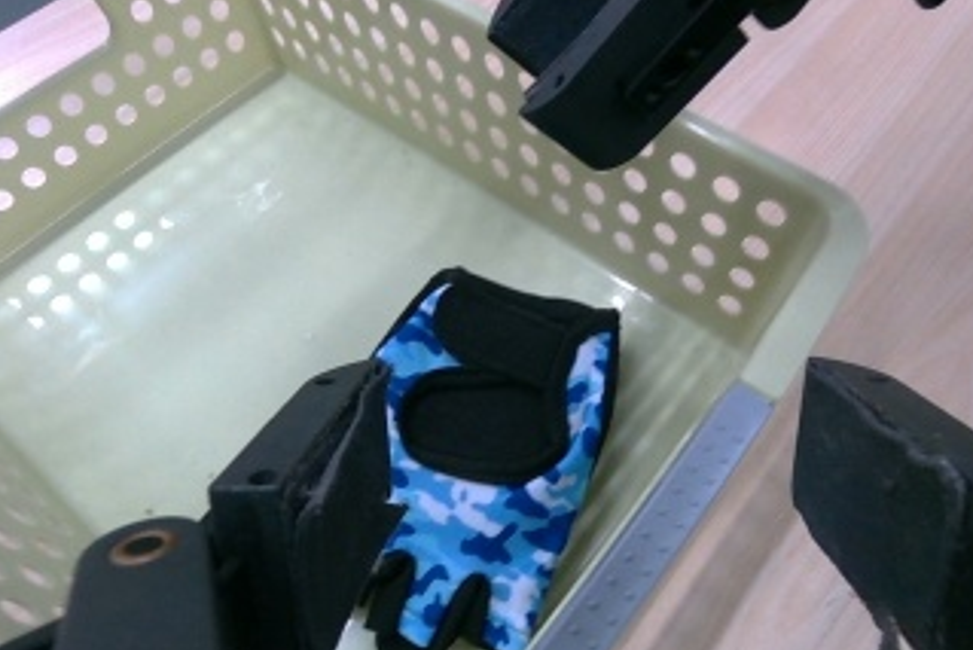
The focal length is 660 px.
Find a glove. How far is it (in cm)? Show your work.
Position in the image: (501, 355)
Opposite edges: (485, 648), (499, 285)
Apparent span = √((499 − 485)² + (648 − 285)²) = 363 px
True span ≈ 11.5 cm
Distance = focal length × true span / apparent span = 660 × 11.5 / 363 = 20.9 cm
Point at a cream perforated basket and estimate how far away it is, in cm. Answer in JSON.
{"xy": [178, 233], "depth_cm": 27.8}
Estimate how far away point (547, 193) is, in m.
0.255
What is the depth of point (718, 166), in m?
0.191
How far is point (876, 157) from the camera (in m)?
0.291
